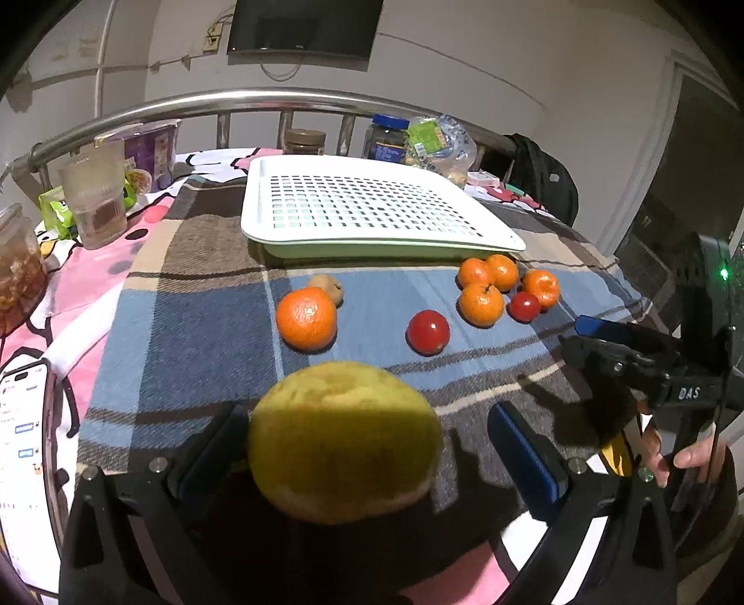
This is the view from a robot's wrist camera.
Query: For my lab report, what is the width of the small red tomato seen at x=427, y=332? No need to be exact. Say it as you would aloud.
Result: Three centimetres
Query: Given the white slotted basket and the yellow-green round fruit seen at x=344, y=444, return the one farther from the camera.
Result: The white slotted basket
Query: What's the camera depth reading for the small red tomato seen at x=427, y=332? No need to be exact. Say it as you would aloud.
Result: Eighteen centimetres
